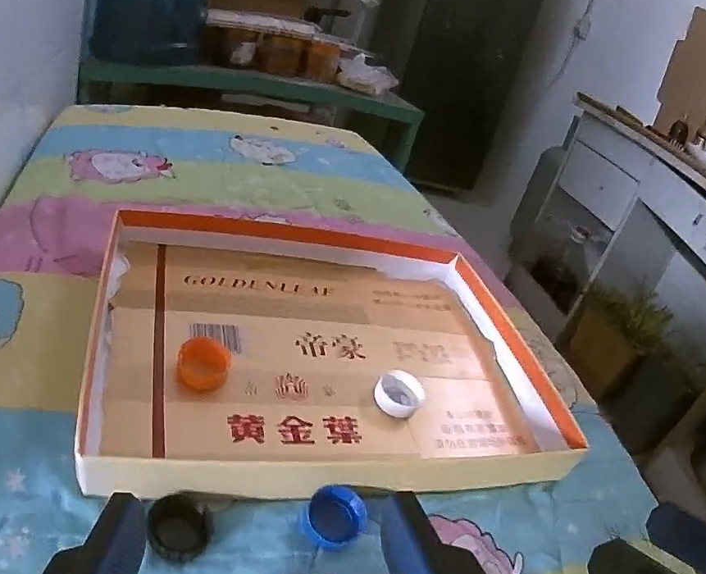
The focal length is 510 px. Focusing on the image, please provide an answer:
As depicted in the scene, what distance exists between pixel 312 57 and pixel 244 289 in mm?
962

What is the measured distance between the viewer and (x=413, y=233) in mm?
562

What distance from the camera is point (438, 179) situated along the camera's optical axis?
2444mm

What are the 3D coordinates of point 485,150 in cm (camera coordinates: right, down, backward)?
(67.6, -69.7, -243.4)

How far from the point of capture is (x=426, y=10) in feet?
6.228

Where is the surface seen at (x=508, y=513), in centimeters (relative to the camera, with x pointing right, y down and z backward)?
(9.7, 12.9, -26.9)

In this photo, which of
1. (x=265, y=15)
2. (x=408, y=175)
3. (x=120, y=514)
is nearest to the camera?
(x=120, y=514)

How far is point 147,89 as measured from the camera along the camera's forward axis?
1.596m

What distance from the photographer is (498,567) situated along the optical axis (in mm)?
236

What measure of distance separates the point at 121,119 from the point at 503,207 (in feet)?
7.017

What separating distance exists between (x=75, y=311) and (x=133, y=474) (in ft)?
0.491

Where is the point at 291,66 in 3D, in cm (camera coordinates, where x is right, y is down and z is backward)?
(-12.7, -53.8, -113.2)

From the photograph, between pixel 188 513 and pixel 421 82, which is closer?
pixel 188 513

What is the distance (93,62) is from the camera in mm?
902

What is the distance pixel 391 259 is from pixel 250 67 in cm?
86.3

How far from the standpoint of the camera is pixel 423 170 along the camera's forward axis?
237.8 centimetres

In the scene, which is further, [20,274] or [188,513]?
[20,274]

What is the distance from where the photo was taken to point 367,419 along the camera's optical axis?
295 millimetres

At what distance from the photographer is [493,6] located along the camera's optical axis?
1958 millimetres

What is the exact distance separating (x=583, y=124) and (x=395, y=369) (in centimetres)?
145.6

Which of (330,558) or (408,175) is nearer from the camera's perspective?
(330,558)

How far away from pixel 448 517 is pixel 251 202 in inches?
14.02

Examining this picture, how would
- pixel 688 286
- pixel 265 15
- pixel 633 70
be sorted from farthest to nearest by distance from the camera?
pixel 633 70, pixel 688 286, pixel 265 15
